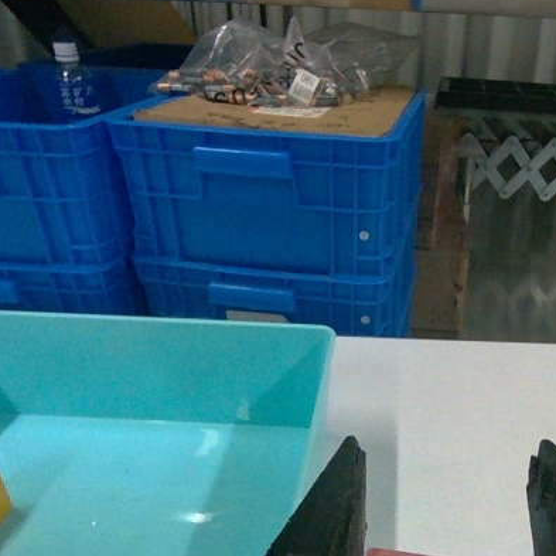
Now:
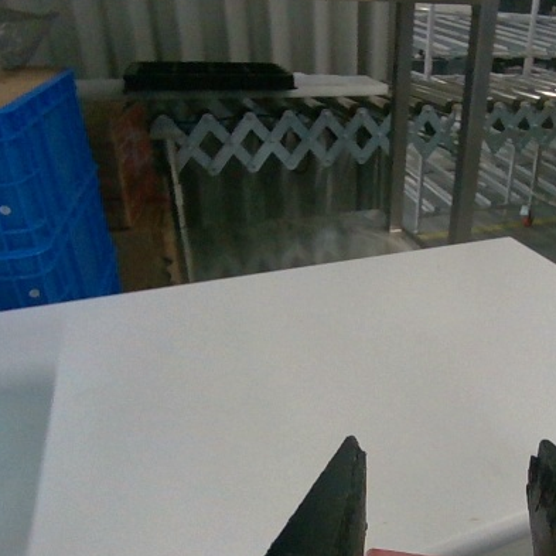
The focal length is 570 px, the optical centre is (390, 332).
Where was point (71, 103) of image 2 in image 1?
[419, 125]
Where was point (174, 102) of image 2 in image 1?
[477, 120]
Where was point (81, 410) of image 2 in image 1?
[428, 491]
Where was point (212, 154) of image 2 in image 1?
[508, 178]
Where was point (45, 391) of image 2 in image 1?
[389, 452]
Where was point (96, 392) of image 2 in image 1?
[441, 469]
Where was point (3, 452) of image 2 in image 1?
hidden
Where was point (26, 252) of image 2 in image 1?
[370, 279]
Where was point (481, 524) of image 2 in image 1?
out of view
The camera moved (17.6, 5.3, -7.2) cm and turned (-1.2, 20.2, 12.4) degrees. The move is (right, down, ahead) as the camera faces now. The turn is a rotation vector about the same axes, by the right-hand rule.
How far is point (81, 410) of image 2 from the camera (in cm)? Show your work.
In image 1: (428, 491)
Lens distortion: small
Corrected for the turn = (428, 491) rotated by (1.2, -20.2, -12.4) degrees = (258, 493)
Parallax in x = 258 - 81 = 177 px
Pixels from centre = 258 - 390 = -132 px
Depth = (focal length × move right - pixels from centre × move ahead) / parallax = (570 × 17.6 - (-132) × (-7.2)) / 177 = (10032 - 950.4) / 177 = 9081.6 / 177 = 51.3 cm
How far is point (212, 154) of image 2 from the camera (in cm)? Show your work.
In image 1: (508, 178)
Lens distortion: small
Corrected for the turn = (508, 178) rotated by (1.2, -20.2, -12.4) degrees = (269, 165)
Parallax in x = 269 - 212 = 57 px
Pixels from centre = 269 - 390 = -121 px
Depth = (focal length × move right - pixels from centre × move ahead) / parallax = (570 × 17.6 - (-121) × (-7.2)) / 57 = (10032 - 871.2) / 57 = 9160.8 / 57 = 160.7 cm
